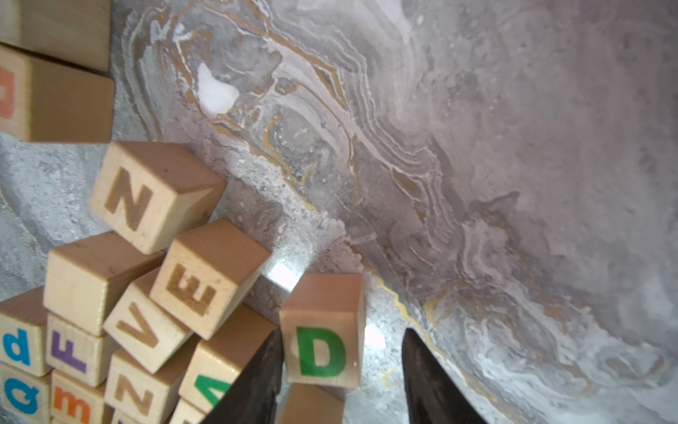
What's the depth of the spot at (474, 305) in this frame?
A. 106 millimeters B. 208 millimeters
A.
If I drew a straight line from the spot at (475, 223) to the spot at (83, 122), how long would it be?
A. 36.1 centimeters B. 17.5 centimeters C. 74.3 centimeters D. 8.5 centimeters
B.
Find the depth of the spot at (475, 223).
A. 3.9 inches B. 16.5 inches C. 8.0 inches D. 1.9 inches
A.
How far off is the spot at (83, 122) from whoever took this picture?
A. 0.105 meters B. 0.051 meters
A.
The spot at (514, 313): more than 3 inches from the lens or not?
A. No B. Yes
B.
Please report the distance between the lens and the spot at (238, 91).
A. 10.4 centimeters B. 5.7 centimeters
A.
